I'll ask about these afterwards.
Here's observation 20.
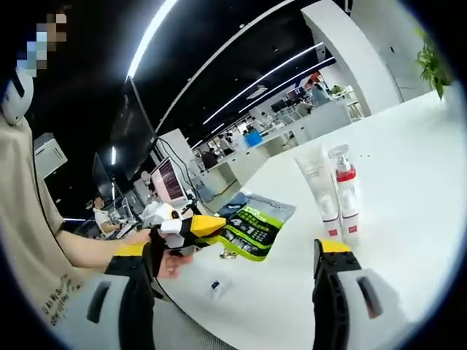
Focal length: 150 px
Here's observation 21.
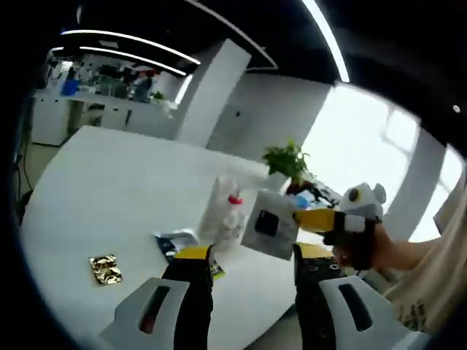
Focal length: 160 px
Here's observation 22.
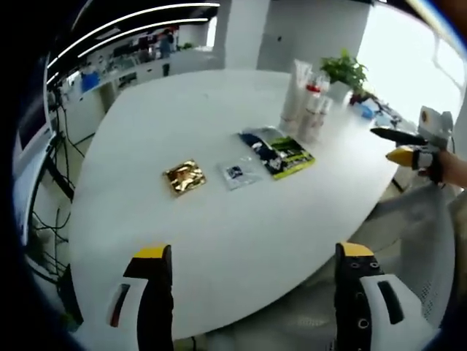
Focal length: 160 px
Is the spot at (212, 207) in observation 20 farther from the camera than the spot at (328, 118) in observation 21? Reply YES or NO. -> YES.
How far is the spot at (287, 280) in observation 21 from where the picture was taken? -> Approximately 36 centimeters.
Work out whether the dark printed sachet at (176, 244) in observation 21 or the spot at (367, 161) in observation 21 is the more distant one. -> The spot at (367, 161) in observation 21.
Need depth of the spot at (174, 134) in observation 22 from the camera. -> Approximately 32 centimeters.
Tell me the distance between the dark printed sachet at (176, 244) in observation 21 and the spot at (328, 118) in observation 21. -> Approximately 265 centimeters.
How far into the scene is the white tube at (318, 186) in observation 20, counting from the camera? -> Approximately 25 centimeters.
